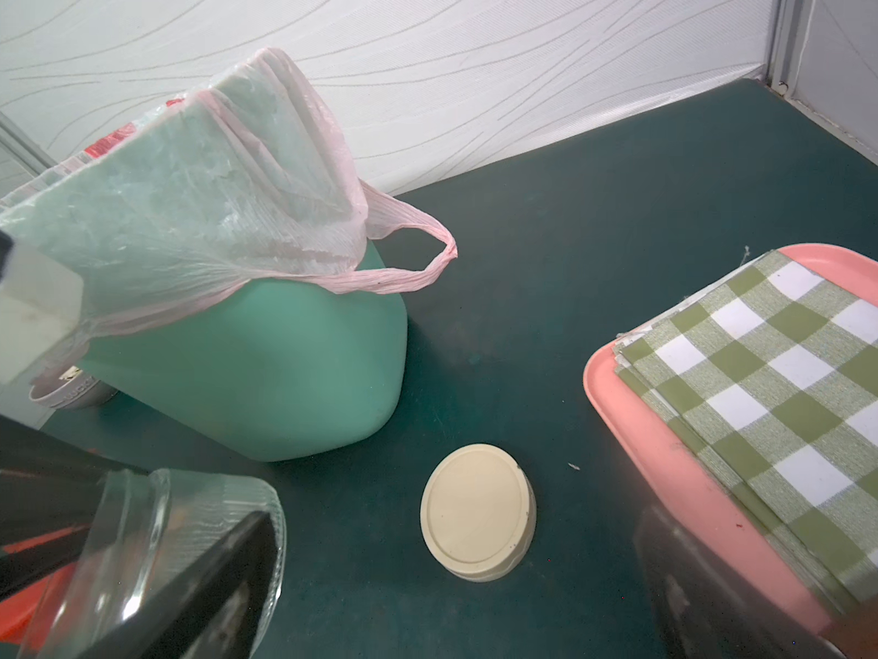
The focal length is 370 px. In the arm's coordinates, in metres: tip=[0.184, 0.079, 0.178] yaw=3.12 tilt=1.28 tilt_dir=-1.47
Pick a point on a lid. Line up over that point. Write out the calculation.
Lid: pixel (478, 500)
Where the gripper would land: (567, 639)
Gap right in the image ~ -0.044 m
Gap up in the image ~ 0.071 m
Image right, in the arm's axes = (cos(yaw), sin(yaw)) = (cos(3.12), sin(3.12)) = (-1.000, 0.022)
Image up, in the arm's axes = (-sin(yaw), cos(yaw)) = (-0.022, -1.000)
Move = gap right * image right + gap up * image up = -0.044 * (-1.000, 0.022) + 0.071 * (-0.022, -1.000) = (0.042, -0.072) m
New position = tip + move = (0.184, 0.079) + (0.042, -0.072) = (0.226, 0.007) m
Distance to move = sqrt(0.042**2 + (-0.072)**2) = 0.083 m
Already lined up (within 0.02 m)? 0.083 >= 0.02, so no
